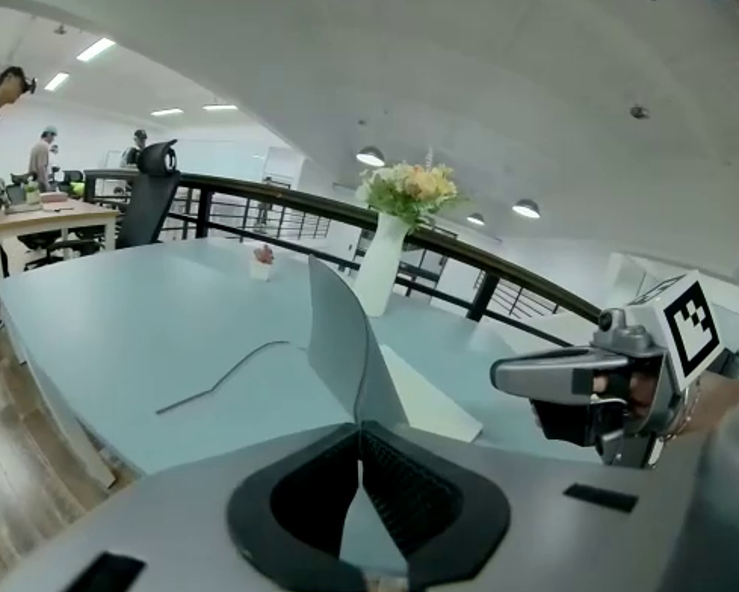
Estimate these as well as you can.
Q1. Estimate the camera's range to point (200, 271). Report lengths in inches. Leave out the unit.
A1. 18.4

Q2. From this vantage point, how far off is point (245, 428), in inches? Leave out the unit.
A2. 7.1

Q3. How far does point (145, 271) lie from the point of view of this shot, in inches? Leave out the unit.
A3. 14.7

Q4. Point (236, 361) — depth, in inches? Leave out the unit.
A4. 10.1

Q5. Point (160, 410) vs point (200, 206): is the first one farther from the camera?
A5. No.

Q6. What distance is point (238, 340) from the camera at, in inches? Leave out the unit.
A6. 11.6

